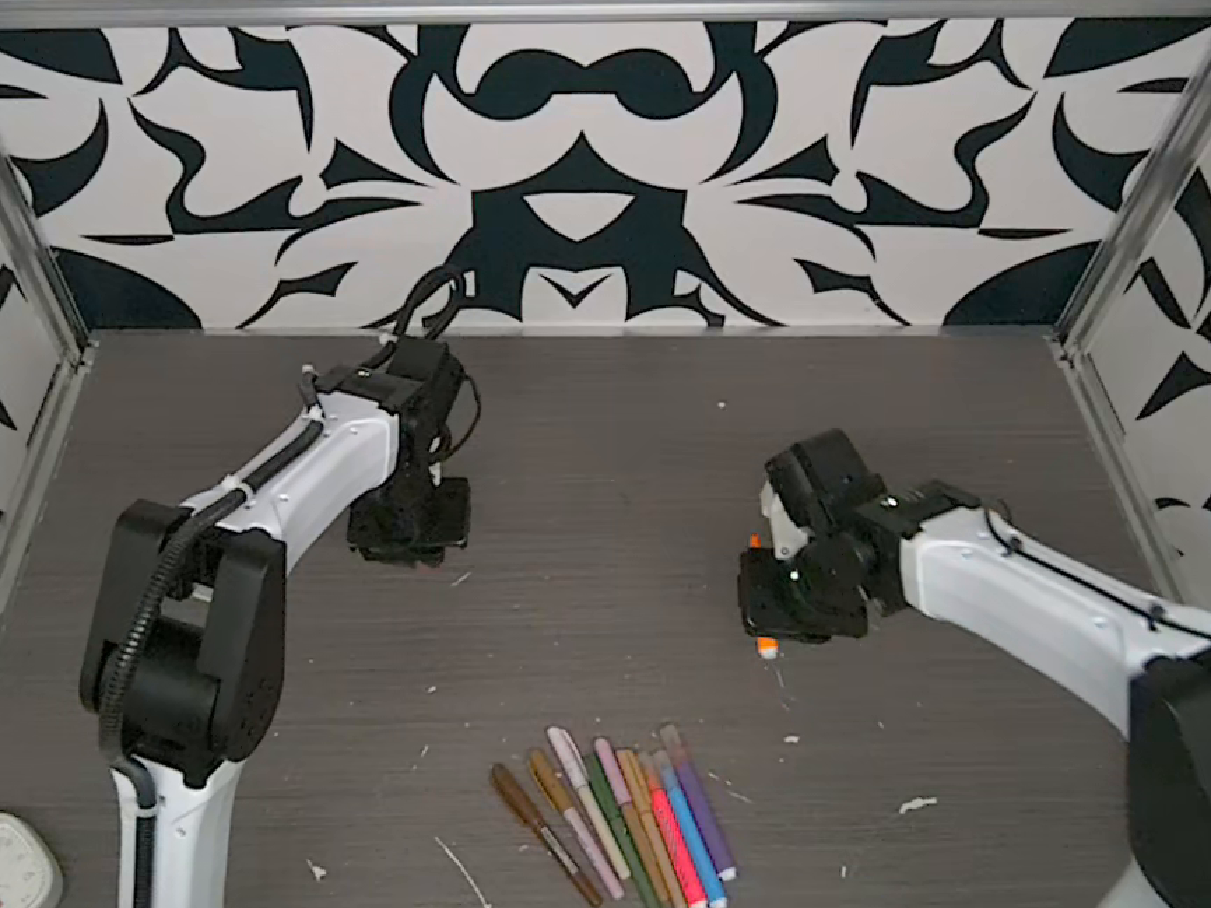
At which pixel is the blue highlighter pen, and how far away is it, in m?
(716, 901), 0.824 m
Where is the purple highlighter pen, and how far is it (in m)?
(677, 753), 0.898 m
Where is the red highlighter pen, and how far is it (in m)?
(655, 785), 0.882 m
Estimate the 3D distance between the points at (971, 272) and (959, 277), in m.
0.014
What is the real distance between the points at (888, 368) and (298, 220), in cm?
70.3
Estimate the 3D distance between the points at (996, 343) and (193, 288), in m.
0.940
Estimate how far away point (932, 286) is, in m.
1.236
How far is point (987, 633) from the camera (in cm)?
60.8
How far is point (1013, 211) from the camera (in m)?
1.158
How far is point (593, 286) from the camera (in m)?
1.227
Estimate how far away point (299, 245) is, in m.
1.183
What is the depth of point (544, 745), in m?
0.908
